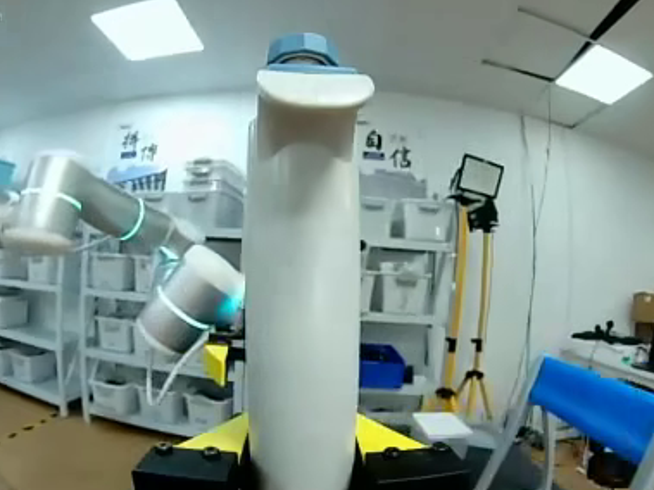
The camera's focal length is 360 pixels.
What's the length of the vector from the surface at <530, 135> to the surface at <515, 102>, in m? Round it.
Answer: 0.3 meters
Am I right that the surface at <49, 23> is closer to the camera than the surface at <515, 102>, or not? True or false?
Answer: true
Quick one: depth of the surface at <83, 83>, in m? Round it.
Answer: 2.4 meters
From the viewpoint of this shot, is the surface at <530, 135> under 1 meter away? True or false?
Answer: false
